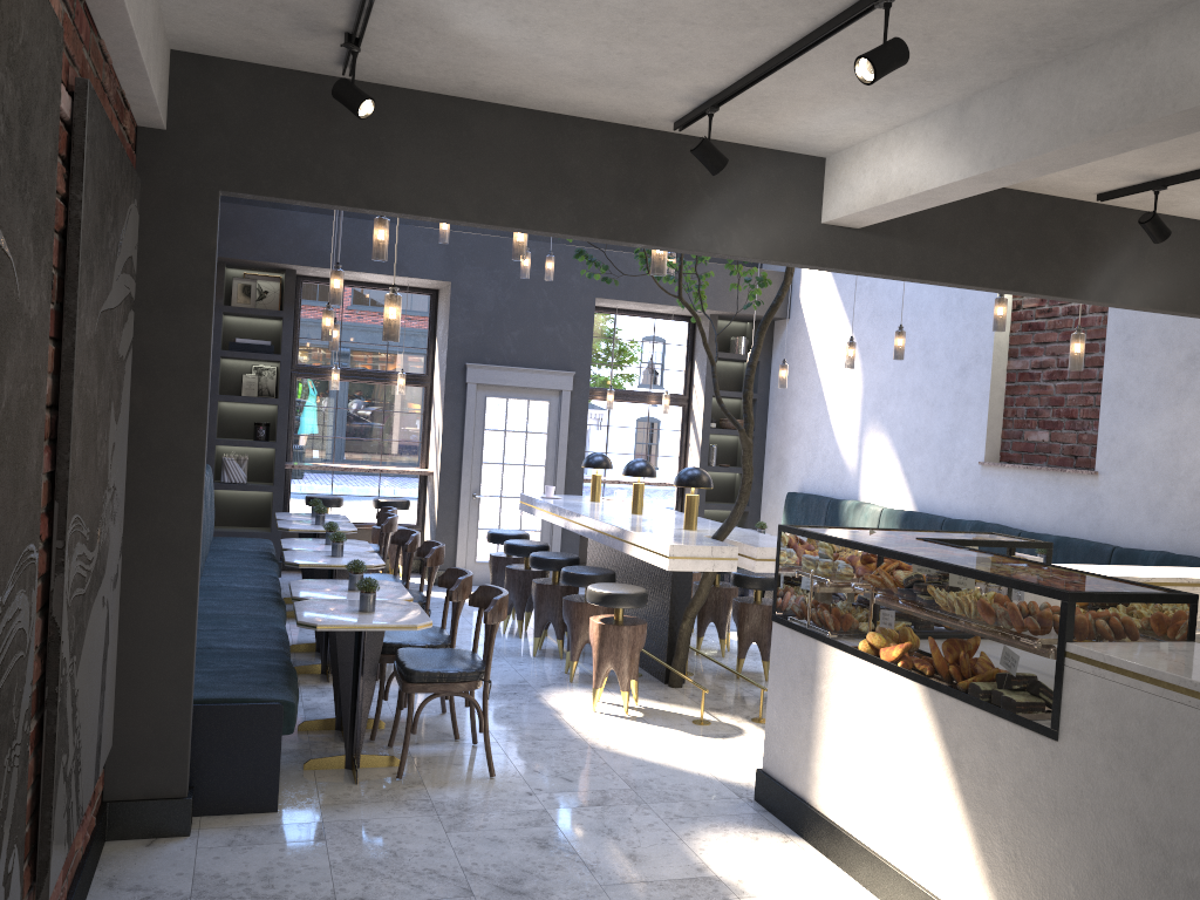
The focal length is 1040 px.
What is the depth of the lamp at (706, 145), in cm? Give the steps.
Edges: (707, 112), (721, 170)
Actual size: about 23.8 cm
Apparent size = sqrt((721 - 707)^2 + (170 - 112)^2) = 60 px
Distance = focal length * actual size / apparent size = 1040 * 23.8 / 60 = 412.5 cm
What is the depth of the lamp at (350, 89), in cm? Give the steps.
Edges: (353, 62), (363, 119)
Actual size: about 20.2 cm
Apparent size = sqrt((363 - 353)^2 + (119 - 62)^2) = 58 px
Distance = focal length * actual size / apparent size = 1040 * 20.2 / 58 = 362.2 cm
